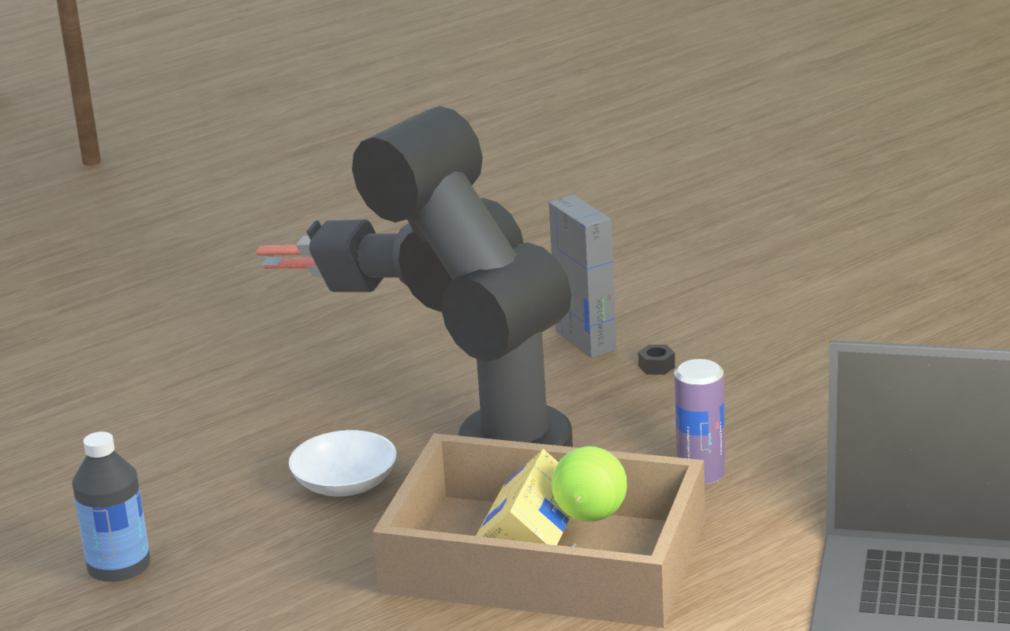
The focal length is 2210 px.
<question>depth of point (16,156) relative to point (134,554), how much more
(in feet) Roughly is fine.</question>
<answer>about 3 feet</answer>
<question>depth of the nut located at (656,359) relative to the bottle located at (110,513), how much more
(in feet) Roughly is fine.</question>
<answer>about 1 foot</answer>
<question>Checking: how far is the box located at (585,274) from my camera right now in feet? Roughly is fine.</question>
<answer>about 9 feet</answer>
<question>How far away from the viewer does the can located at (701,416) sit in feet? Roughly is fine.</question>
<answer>about 8 feet</answer>
